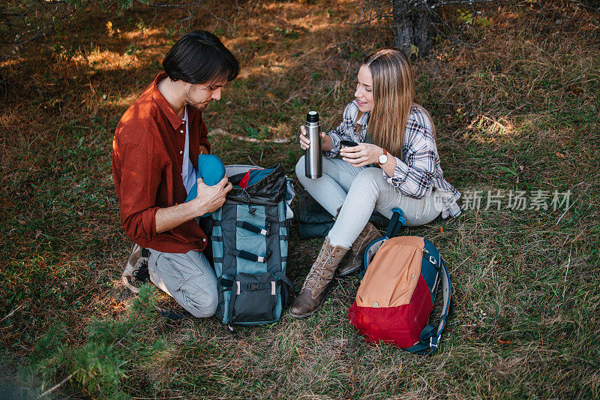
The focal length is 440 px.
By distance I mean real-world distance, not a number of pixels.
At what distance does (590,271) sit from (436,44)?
9.48ft

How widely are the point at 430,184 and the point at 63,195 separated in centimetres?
315

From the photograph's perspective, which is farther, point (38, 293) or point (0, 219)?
point (0, 219)

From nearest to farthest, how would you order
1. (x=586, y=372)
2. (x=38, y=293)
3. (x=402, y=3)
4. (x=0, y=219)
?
(x=586, y=372)
(x=38, y=293)
(x=0, y=219)
(x=402, y=3)

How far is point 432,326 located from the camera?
247 cm

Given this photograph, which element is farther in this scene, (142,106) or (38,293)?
(38,293)

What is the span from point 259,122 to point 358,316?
9.03 ft

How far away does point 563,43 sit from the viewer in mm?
4262

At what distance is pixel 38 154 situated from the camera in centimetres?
425

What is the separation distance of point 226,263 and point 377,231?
1070 millimetres

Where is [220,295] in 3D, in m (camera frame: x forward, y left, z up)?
(2.79, 0.51, -0.61)

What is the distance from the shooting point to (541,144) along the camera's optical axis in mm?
3664

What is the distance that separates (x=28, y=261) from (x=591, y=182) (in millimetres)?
4239

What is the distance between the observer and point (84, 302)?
304 cm

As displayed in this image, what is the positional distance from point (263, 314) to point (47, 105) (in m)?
3.78

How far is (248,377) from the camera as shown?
2.49 m

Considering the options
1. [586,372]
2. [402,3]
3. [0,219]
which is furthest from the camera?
[402,3]

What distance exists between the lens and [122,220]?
2447 mm

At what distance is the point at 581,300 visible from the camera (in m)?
2.51

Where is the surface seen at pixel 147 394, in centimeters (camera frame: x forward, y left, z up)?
(237, 83, -106)

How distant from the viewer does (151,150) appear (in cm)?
239

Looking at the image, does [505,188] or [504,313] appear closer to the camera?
[504,313]

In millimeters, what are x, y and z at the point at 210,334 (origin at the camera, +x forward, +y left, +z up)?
(2771, 571, -855)
